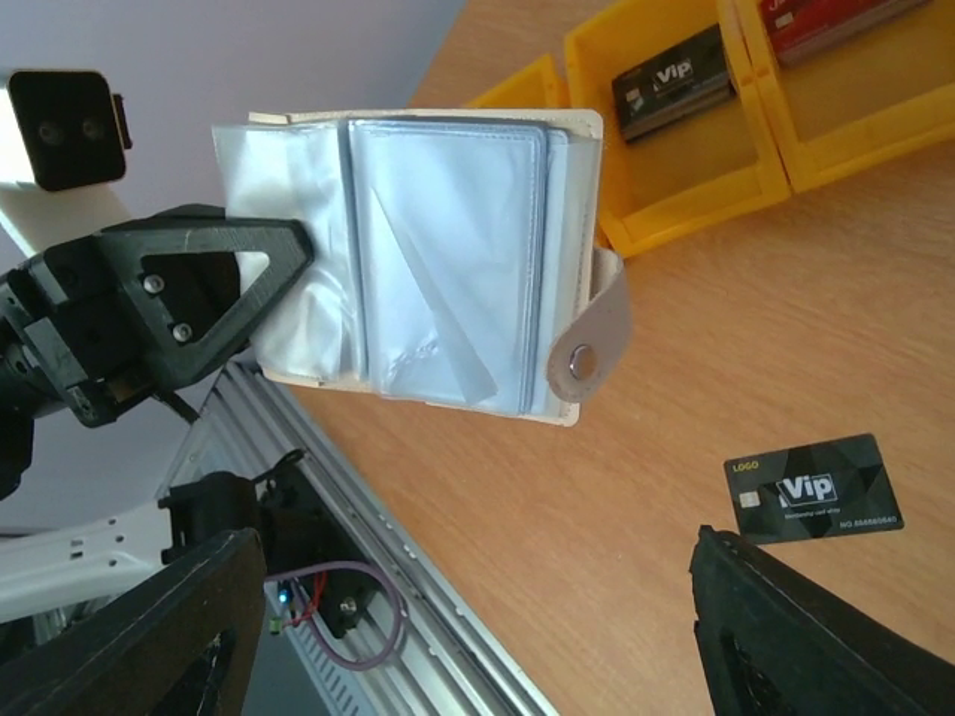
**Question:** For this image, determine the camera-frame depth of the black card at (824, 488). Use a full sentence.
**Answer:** The z-distance from the camera to the black card at (824, 488) is 34.1 cm.

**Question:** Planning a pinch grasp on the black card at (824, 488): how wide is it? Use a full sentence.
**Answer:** The true width of the black card at (824, 488) is 5.2 cm.

